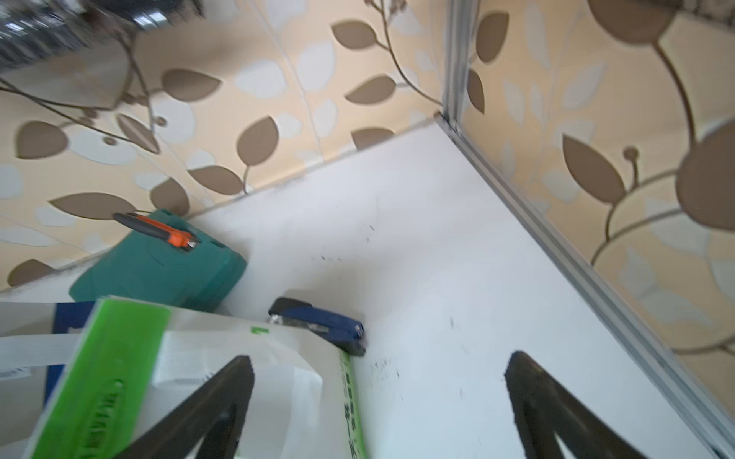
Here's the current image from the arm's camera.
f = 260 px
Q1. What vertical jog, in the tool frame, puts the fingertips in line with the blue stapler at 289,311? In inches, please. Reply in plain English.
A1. Go 7.3 inches down.

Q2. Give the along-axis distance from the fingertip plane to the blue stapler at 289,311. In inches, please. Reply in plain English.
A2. Looks like 8.6 inches.

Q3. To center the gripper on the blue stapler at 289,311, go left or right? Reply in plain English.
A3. Looks like left.

